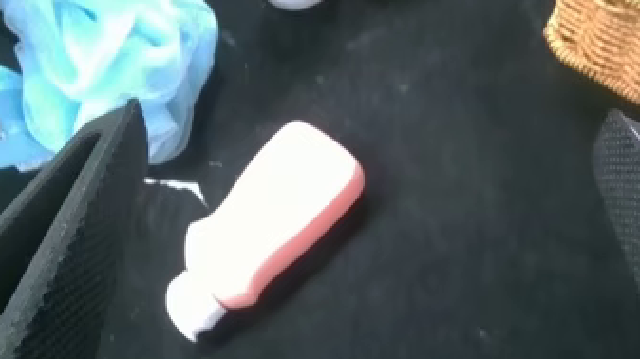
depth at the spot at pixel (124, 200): 11.3cm
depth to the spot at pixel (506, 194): 30.6cm
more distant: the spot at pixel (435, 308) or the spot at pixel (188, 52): the spot at pixel (188, 52)
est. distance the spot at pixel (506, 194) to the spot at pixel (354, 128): 9.0cm
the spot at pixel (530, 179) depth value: 30.6cm
